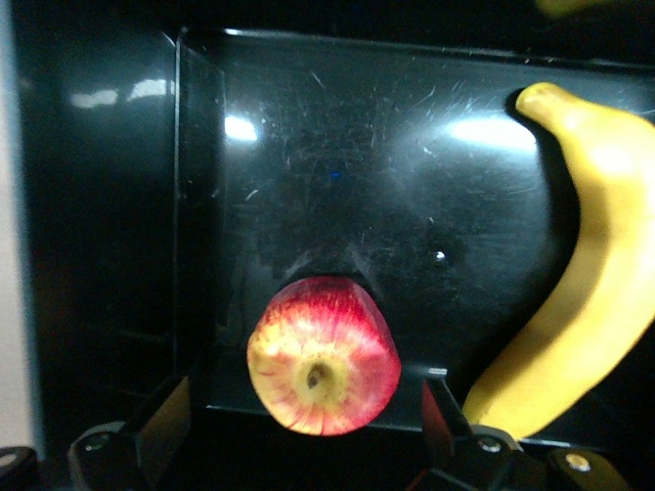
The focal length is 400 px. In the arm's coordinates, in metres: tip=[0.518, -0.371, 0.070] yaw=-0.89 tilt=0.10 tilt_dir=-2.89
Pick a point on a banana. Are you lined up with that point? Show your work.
Banana: at (599, 309)
Where the gripper would land: (307, 393)
Error right in the image ≈ 0.133 m
Error up in the image ≈ 0.029 m
Image right, in the arm's axes = (cos(yaw), sin(yaw)) = (cos(-0.89), sin(-0.89)) = (0.629, -0.777)
Image up, in the arm's axes = (-sin(yaw), cos(yaw)) = (0.777, 0.629)
Move = error right × image right + error up × image up = 0.133 × (0.629, -0.777) + 0.029 × (0.777, 0.629) = (0.106, -0.085) m
Goal = tip + move = (0.518, -0.371) + (0.106, -0.085) = (0.624, -0.456) m
Distance to move = √(0.106² + (-0.085)²) = 0.136 m
Lined up (within 0.02 m)? 0.136 ≥ 0.02, so no
